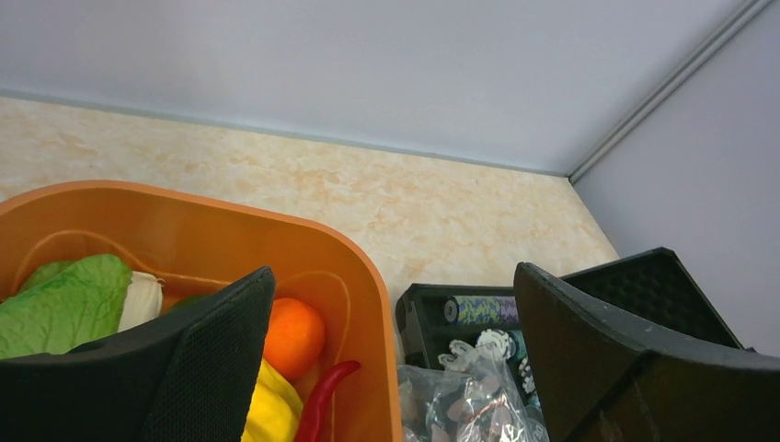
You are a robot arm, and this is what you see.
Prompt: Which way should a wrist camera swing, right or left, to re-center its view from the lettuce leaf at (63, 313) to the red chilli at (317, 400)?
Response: right

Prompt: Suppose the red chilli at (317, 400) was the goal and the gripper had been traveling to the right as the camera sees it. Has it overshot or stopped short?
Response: overshot

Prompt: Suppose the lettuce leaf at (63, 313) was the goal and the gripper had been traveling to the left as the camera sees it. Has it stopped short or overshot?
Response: stopped short

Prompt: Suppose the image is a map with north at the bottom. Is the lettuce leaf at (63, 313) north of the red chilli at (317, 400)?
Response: no

